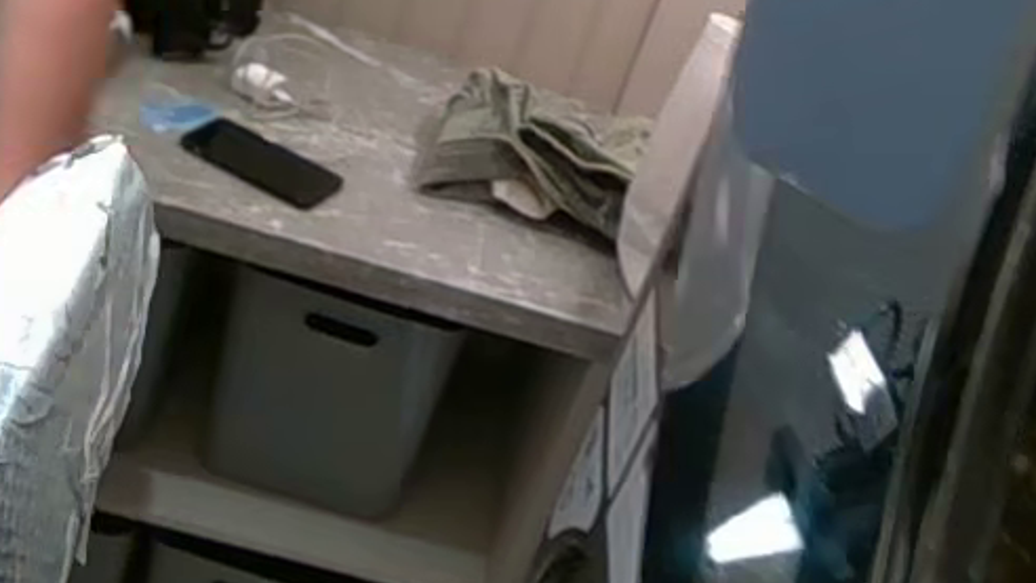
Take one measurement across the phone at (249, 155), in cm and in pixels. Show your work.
True size ≈ 15.5 cm
Edge pixels: (195, 128), (330, 197)
Size in the image = sqrt((330 - 195)^2 + (197 - 128)^2) = 152 px
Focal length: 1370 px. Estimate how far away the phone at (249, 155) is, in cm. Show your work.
Depth = focal length * true size / size in the image = 1370 * 15.5 / 152 = 139.7 cm
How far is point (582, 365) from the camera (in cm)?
137.4
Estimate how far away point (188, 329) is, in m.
1.528
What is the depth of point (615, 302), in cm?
132.9
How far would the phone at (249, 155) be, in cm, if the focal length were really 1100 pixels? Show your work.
Depth = focal length * true size / size in the image = 1100 * 15.5 / 152 = 112.2 cm
